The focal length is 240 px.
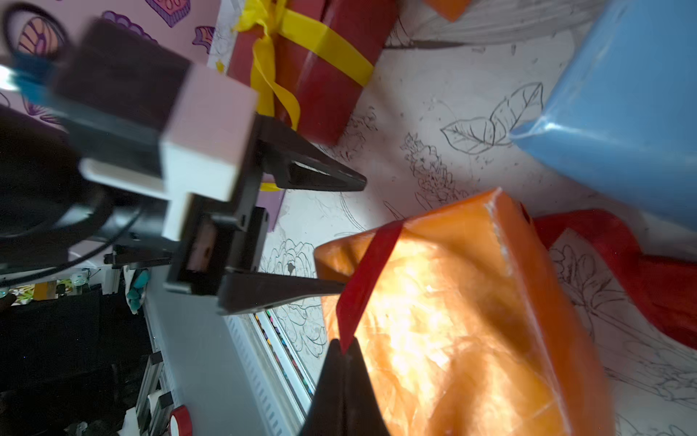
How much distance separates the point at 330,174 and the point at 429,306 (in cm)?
10.0

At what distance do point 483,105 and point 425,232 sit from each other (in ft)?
0.380

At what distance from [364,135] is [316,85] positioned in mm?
68

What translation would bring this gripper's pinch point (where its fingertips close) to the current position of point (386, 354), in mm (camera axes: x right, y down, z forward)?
(25, 28, 50)

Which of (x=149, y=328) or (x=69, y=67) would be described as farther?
(x=149, y=328)

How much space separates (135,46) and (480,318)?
0.158 meters

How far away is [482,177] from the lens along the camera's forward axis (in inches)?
7.21

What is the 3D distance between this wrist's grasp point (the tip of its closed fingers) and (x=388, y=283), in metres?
0.057

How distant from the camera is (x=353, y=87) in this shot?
0.771 feet

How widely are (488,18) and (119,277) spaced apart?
1.507m

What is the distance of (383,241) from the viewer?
0.453 ft

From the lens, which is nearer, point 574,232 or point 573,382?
point 573,382

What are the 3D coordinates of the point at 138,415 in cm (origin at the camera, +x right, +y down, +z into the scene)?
(-63.2, 58.5, 75.8)

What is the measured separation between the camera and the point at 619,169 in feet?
0.310

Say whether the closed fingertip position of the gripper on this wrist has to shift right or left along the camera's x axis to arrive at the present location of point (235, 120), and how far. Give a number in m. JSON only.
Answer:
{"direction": "left", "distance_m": 0.035}

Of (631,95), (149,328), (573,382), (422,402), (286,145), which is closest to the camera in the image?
(631,95)

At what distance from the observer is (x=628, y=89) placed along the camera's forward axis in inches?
3.34

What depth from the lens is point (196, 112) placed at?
0.236 feet

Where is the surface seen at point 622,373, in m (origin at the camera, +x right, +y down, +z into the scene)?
(0.159, 0.085, 0.139)

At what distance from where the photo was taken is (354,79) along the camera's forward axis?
0.229 m

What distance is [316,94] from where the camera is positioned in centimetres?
21.3

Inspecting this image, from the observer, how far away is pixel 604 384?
131 mm

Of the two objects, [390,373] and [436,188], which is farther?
[436,188]

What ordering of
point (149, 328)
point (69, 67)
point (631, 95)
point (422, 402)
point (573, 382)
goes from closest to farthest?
point (69, 67) < point (631, 95) < point (573, 382) < point (422, 402) < point (149, 328)

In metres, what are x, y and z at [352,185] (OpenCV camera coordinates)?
(0.007, -0.020, 0.183)

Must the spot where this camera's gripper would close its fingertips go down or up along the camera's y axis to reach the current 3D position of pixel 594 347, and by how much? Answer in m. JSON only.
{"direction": "down", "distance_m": 0.022}
